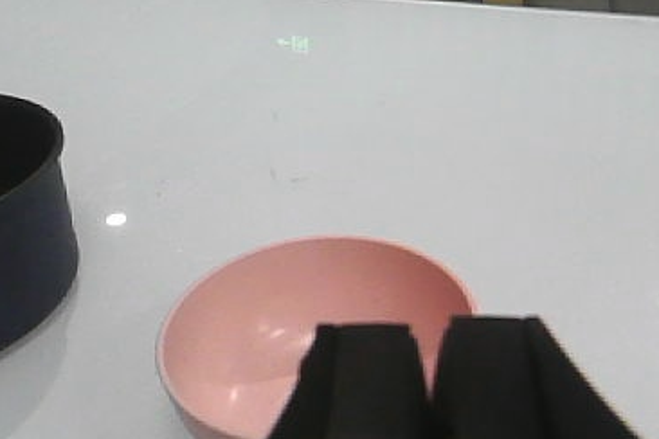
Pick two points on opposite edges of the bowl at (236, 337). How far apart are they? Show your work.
True size ≈ 13.0 cm
Opposite edges: (170, 395), (441, 267)
Apparent size = √((441 - 170)² + (395 - 267)²) = 300 px
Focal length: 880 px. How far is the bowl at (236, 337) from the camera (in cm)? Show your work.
Distance from the camera = focal length × true size / apparent size = 880 × 13.0 / 300 = 38.1 cm
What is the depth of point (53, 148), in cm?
45.6
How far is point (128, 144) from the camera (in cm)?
64.7
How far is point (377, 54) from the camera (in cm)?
79.6
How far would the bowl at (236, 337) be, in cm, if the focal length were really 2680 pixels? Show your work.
Distance from the camera = focal length × true size / apparent size = 2680 × 13.0 / 300 = 116.1 cm
